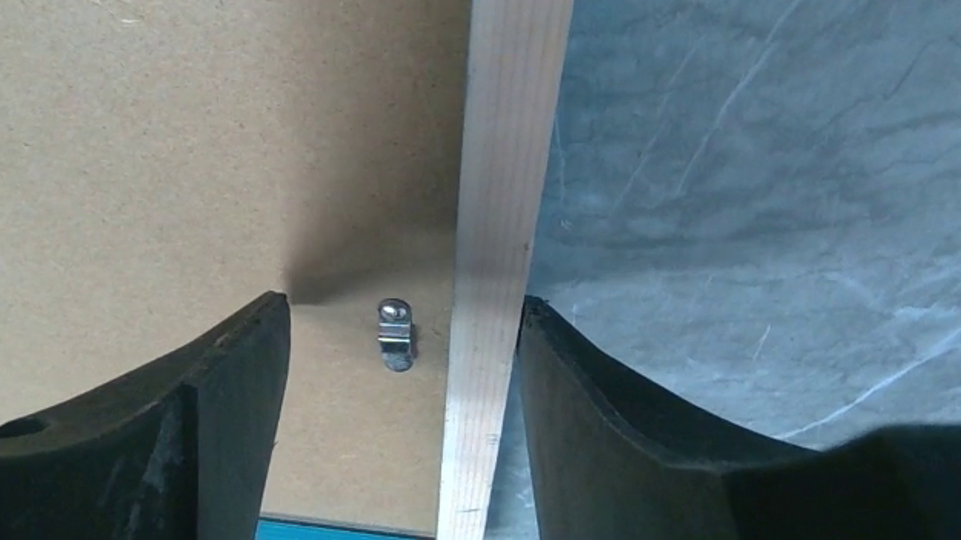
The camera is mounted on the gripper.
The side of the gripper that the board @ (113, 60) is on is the left.
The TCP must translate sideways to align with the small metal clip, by 0.1 inches to the left.
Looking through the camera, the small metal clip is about 6.6 inches away.
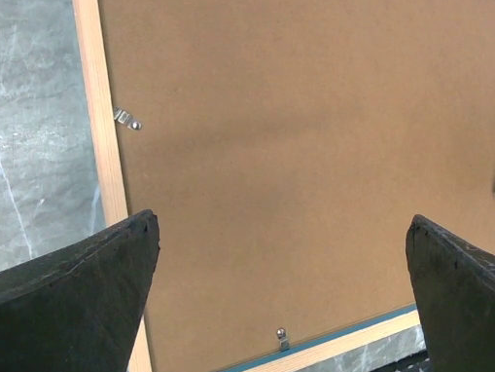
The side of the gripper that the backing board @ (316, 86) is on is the right.
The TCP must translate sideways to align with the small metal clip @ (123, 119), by 4.5 inches to the left.
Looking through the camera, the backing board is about 13.7 inches away.
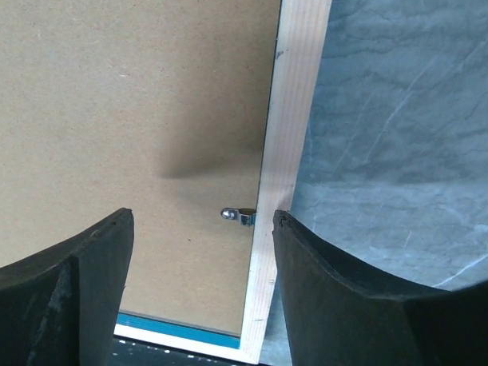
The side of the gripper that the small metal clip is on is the right.
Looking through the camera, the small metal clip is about 7.0 inches away.
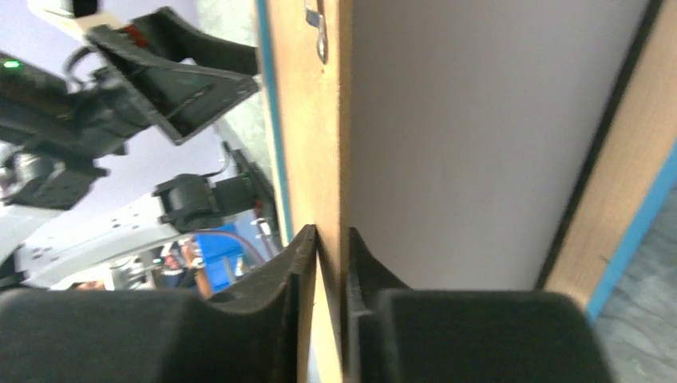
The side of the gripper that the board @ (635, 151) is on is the right.
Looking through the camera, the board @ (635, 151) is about 4.4 inches away.
